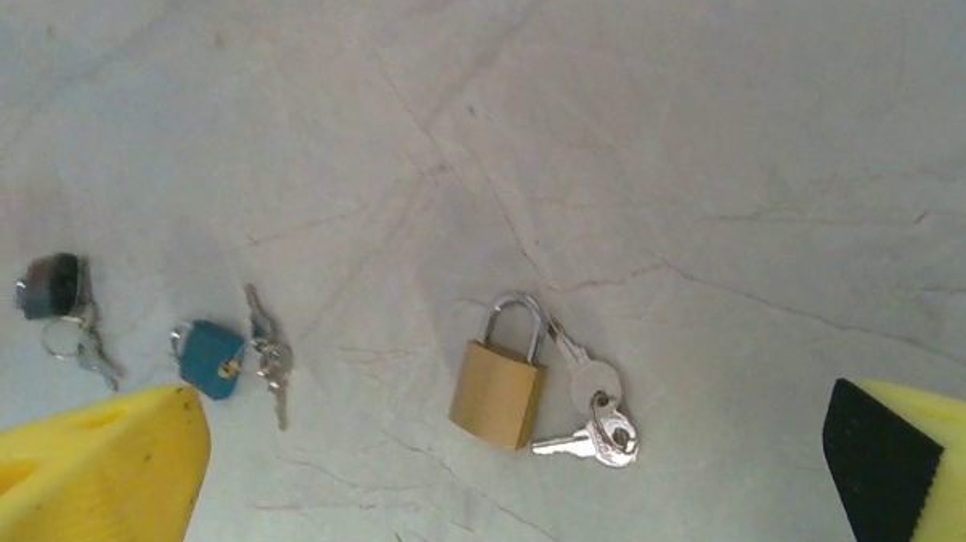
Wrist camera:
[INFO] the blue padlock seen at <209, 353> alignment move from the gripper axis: left: 12 centimeters, down: 10 centimeters
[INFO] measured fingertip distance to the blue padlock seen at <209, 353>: 19 centimeters
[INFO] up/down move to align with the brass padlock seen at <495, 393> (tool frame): down: 6 centimeters
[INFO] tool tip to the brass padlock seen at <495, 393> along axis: 7 centimeters
